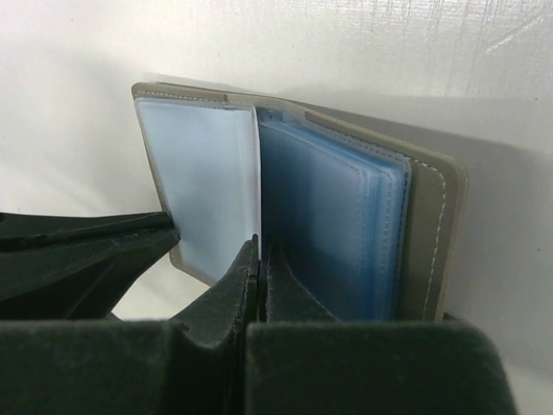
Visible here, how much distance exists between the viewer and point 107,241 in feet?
0.60

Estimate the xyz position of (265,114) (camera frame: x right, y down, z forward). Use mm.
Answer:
(-4, -33, 143)

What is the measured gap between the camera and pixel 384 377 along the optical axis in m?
0.03

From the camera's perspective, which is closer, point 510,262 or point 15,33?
point 510,262

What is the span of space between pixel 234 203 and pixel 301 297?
0.286 ft

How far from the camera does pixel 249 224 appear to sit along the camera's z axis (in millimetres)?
171

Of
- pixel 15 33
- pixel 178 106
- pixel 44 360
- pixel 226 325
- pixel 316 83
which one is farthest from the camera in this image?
pixel 15 33

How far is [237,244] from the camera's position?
0.606 feet

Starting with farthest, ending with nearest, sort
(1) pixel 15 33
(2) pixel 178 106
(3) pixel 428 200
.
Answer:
(1) pixel 15 33 → (2) pixel 178 106 → (3) pixel 428 200

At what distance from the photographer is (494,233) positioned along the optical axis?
0.11 metres

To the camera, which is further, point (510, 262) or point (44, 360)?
point (510, 262)

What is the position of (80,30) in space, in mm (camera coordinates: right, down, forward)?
(-105, -95, 216)

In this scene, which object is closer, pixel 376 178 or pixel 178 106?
pixel 376 178

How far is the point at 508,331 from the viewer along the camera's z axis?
12.1 centimetres

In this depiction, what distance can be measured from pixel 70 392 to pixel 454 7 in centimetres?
11.0

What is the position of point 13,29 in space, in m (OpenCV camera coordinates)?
(-0.178, -0.120, 0.271)

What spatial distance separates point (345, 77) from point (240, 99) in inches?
1.77

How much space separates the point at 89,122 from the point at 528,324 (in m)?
0.24

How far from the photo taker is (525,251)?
0.11 meters

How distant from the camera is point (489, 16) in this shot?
0.10 m

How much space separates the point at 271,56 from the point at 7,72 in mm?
264

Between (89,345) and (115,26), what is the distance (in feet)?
0.65

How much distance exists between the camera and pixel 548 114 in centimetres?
9.4
